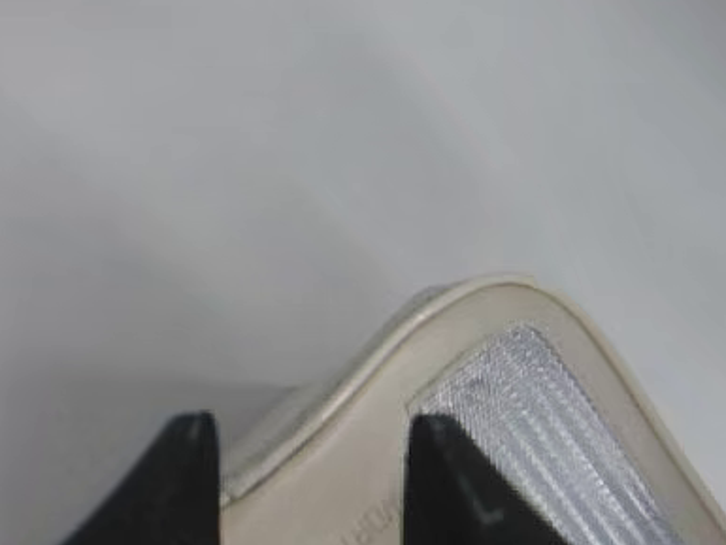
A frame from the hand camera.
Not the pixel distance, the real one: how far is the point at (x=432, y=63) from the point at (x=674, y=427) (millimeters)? 210 mm.
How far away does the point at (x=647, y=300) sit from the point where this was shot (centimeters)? 46.2 cm.
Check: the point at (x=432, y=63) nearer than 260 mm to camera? No.
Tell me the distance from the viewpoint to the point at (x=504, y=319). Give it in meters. 0.263 m.
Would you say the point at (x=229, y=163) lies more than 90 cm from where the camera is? No.
